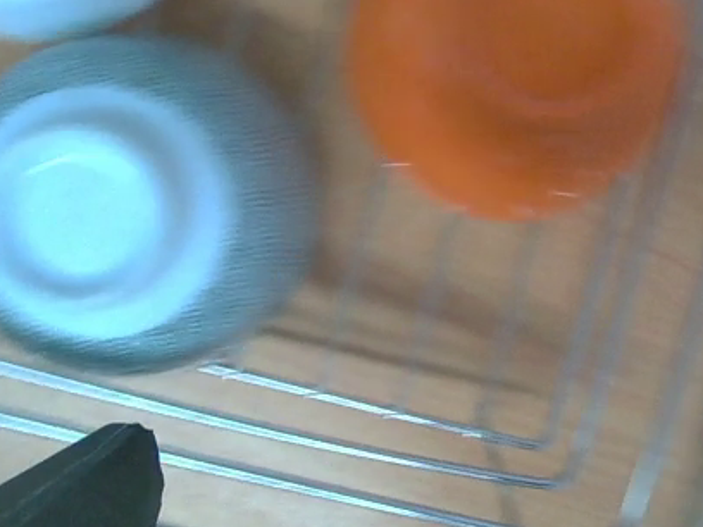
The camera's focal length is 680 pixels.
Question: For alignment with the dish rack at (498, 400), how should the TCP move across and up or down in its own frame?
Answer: 2.3 centimetres right, 11.5 centimetres down.

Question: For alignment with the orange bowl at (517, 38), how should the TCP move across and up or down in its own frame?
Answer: 2.0 centimetres right, 3.6 centimetres up.

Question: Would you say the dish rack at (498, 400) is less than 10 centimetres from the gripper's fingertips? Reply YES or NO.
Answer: NO.

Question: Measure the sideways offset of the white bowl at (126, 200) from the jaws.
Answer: 8.4 centimetres left.

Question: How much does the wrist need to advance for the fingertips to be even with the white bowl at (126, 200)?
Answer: Approximately 9.3 centimetres.

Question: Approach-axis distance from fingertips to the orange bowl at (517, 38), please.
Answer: Approximately 12.2 centimetres.

